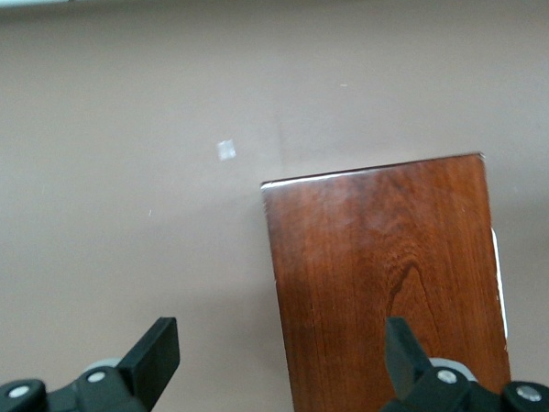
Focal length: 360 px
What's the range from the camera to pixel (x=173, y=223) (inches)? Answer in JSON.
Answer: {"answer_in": 23.7}
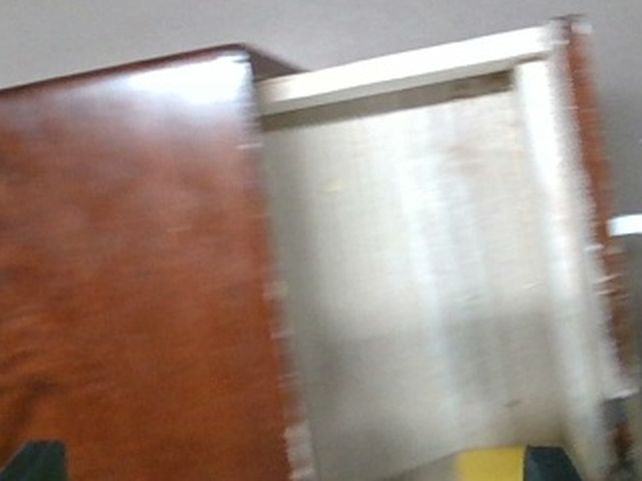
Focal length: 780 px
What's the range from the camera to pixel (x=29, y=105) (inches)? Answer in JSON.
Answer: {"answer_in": 11.5}
